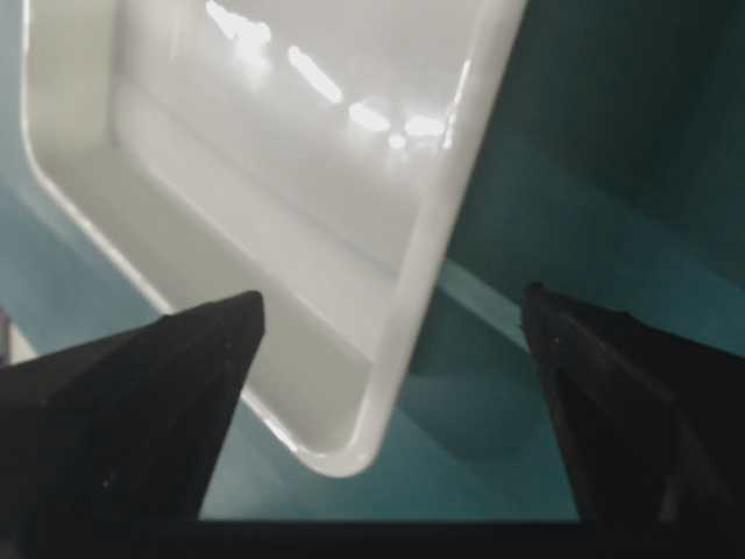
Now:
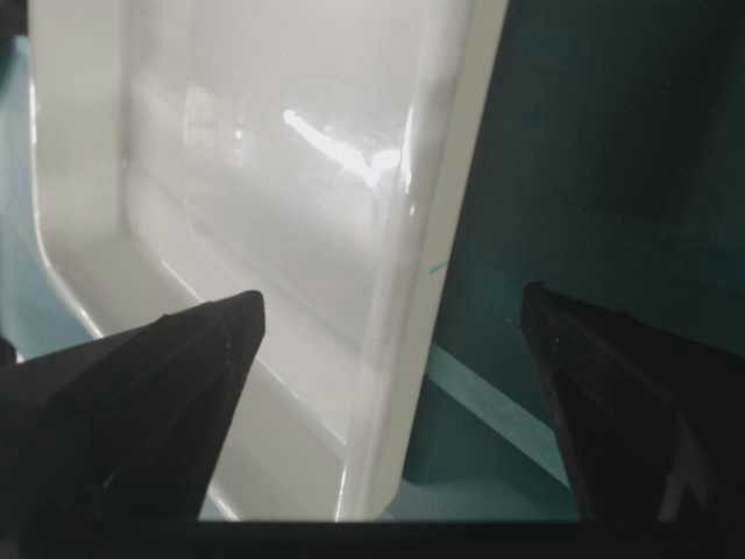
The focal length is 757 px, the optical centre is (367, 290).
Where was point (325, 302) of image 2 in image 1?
[337, 218]
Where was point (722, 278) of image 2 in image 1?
[701, 210]
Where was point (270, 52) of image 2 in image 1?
out of view
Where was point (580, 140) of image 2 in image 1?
[592, 93]
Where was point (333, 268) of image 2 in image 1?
[348, 188]
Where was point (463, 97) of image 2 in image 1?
[491, 47]
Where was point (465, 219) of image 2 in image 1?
[482, 152]
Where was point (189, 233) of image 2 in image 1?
[190, 149]
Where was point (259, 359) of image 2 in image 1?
[263, 268]
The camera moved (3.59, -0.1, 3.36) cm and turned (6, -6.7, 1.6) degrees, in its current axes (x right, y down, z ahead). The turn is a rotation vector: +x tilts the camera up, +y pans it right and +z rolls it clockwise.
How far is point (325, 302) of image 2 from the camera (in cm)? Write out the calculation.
In image 1: (337, 218)
Lens distortion: small
With the camera's turn undone = (337, 218) rotated by (-6, 6.7, -1.6) degrees = (425, 297)
Disparity in x = 425 - 325 = 100 px
Pixels from centre = 425 - 367 = 58 px
Depth = (focal length × move right - pixels from centre × move ahead) / disparity = (757 × 3.59 - 58 × 3.36) / 100 = (2717.63 - 194.88) / 100 = 2522.75 / 100 = 25.2 cm
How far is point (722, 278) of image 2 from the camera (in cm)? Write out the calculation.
In image 1: (701, 210)
Lens distortion: small
With the camera's turn undone = (701, 210) rotated by (-6, 6.7, -1.6) degrees = (809, 276)
Disparity in x = 809 - 722 = 87 px
Pixels from centre = 809 - 367 = 442 px
Depth = (focal length × move right - pixels from centre × move ahead) / disparity = (757 × 3.59 - 442 × 3.36) / 87 = (2717.63 - 1485.12) / 87 = 1232.51 / 87 = 14.2 cm
